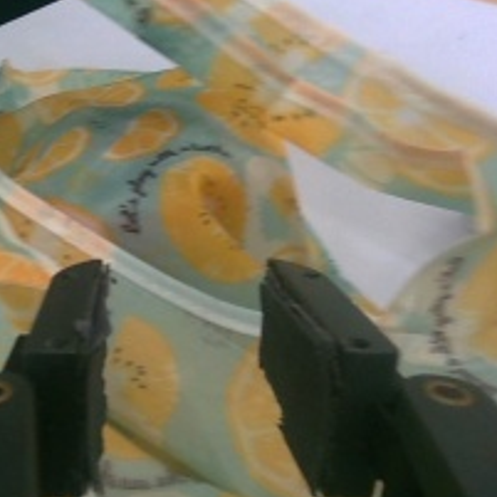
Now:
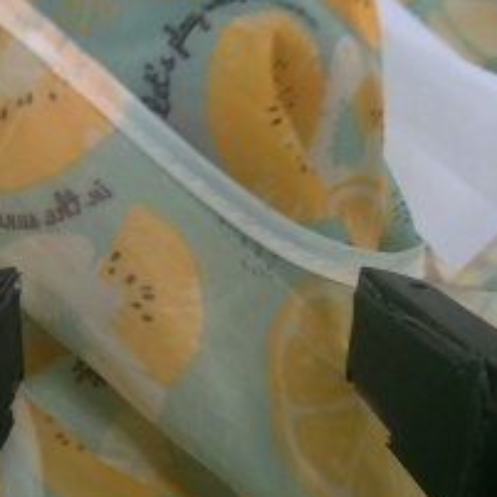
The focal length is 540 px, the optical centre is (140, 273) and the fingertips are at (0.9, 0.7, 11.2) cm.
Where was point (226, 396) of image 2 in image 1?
[201, 428]
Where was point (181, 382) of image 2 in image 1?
[169, 424]
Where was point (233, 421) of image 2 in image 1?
[209, 444]
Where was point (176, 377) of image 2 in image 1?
[166, 421]
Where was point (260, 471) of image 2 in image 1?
[232, 473]
